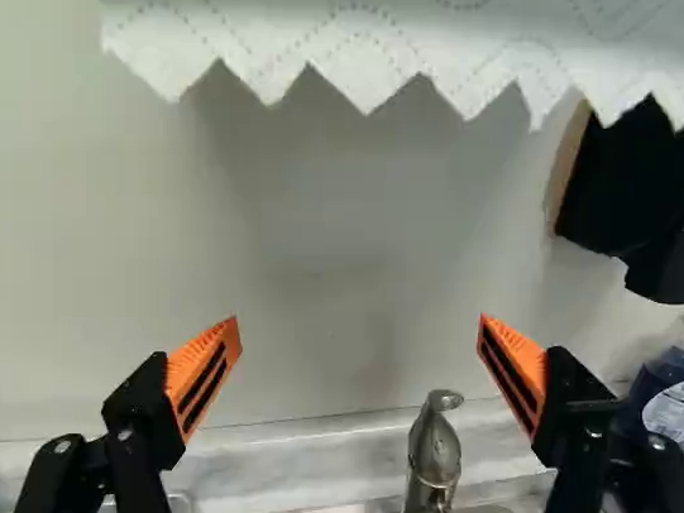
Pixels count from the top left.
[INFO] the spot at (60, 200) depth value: 25.0 centimeters
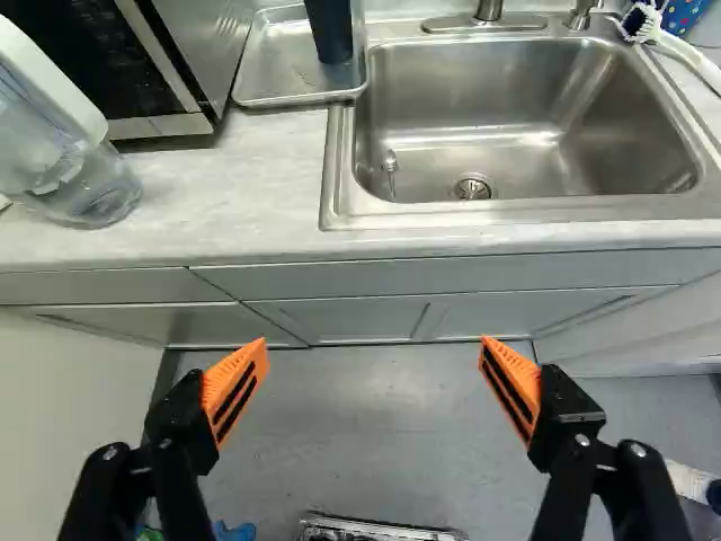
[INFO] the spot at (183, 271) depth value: 42.8 centimeters
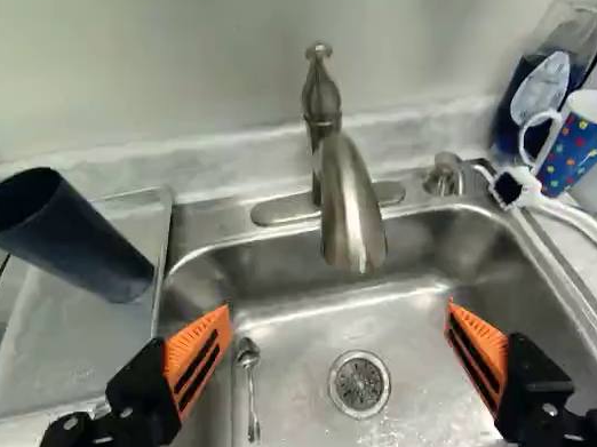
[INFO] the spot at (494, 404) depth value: 10.5 centimeters
